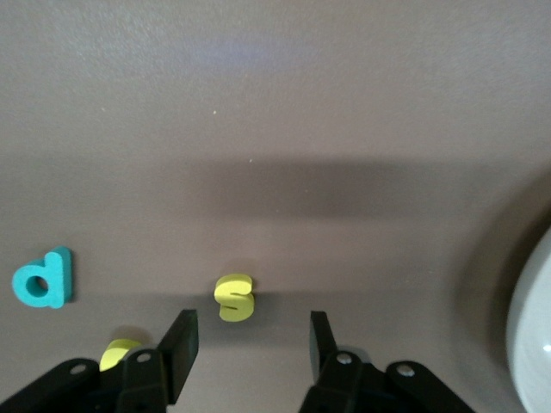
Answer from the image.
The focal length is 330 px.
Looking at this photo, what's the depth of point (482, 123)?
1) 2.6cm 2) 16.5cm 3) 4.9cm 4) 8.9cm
2) 16.5cm
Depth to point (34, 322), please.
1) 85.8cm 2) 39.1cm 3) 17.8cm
3) 17.8cm
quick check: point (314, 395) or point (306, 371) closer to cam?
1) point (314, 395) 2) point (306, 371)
1) point (314, 395)
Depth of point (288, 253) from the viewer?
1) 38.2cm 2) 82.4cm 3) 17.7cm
3) 17.7cm
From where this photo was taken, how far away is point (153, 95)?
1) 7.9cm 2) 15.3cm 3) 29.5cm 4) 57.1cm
2) 15.3cm
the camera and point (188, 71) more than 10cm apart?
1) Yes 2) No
1) Yes
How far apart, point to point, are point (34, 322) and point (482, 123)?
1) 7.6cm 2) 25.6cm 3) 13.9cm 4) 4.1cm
2) 25.6cm
